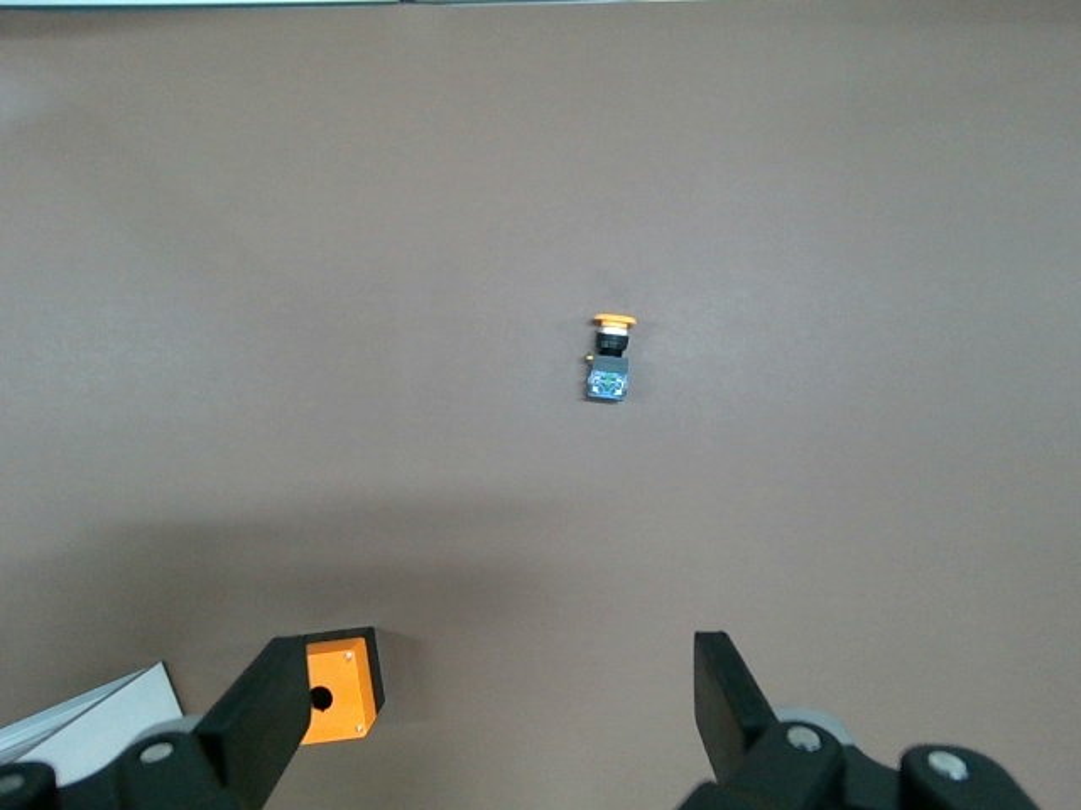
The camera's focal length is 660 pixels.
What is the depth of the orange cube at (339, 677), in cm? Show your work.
True span ~ 8.6 cm
Endpoints: (339, 638), (339, 741)
Span in the image = 741 - 638 = 103 px
Distance = focal length * true span / span in the image = 660 * 8.6 / 103 = 55.1 cm
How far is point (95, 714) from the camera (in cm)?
52.2
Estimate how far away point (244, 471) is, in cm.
63.0
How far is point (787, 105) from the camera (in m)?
0.613
